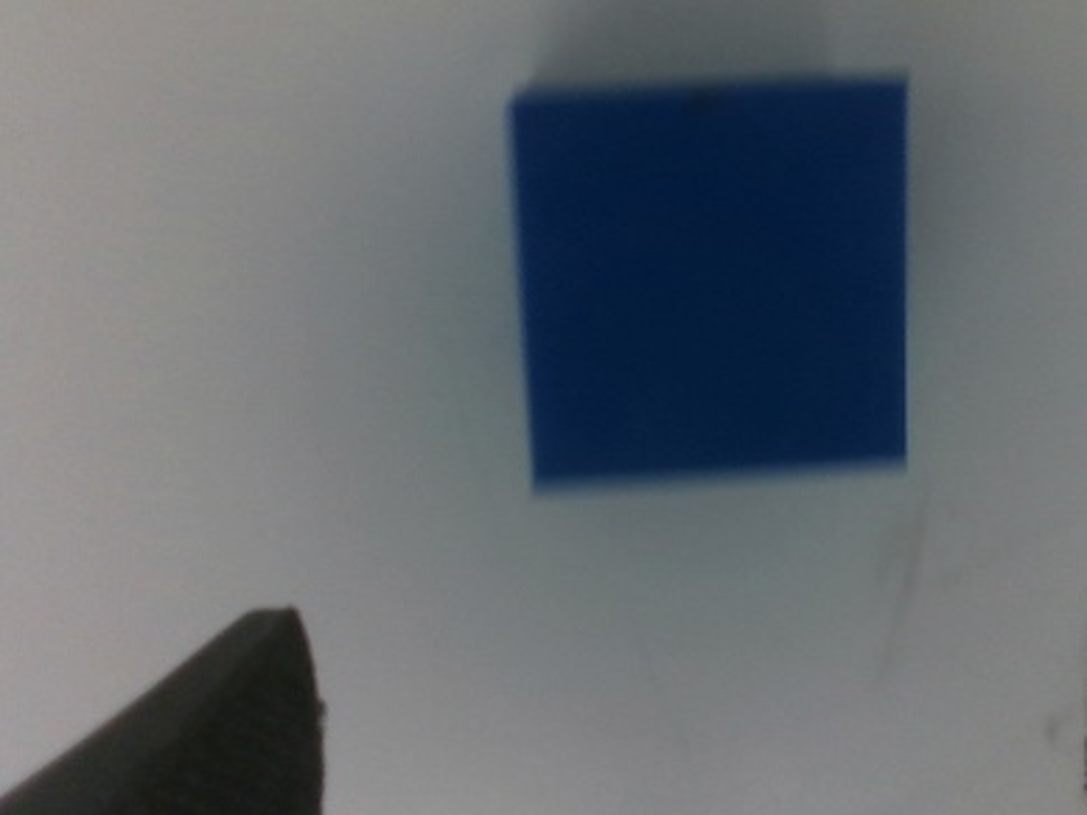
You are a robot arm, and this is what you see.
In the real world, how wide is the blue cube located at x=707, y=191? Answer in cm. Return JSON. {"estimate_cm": 5.1}
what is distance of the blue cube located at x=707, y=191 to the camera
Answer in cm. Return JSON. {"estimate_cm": 16.1}
